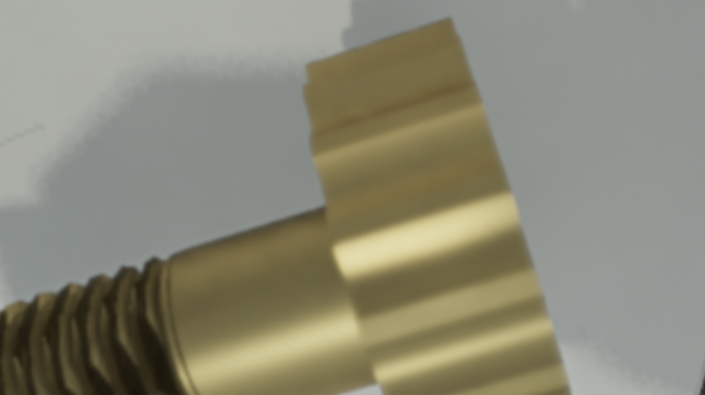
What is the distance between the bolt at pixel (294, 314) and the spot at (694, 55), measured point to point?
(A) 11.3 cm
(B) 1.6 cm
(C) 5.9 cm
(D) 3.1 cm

C

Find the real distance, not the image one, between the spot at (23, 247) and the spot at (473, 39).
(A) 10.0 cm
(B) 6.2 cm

B

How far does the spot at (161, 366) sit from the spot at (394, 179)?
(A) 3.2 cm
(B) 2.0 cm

A

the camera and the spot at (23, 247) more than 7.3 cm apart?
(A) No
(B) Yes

B

